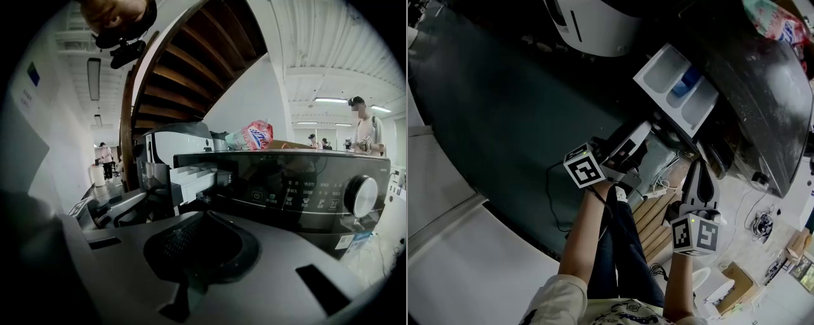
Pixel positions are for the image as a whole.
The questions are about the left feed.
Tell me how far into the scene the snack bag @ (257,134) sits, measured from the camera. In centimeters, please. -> 45.3
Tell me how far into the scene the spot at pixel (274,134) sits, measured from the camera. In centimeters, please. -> 128.9
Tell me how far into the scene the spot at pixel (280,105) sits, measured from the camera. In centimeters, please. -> 114.7
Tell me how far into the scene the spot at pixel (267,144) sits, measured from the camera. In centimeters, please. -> 51.4
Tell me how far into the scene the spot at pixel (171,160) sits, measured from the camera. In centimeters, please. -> 60.1
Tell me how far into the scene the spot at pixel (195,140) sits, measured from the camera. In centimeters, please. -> 63.5
